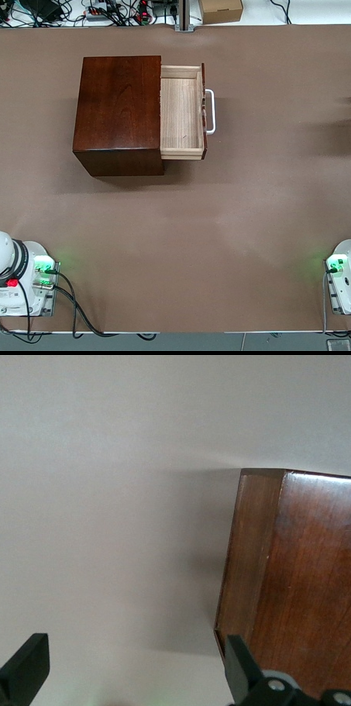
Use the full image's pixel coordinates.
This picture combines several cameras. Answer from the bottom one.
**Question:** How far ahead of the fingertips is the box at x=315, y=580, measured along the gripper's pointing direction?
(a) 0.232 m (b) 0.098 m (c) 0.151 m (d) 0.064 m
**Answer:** a

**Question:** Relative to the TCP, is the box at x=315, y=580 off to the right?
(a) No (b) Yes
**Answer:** b

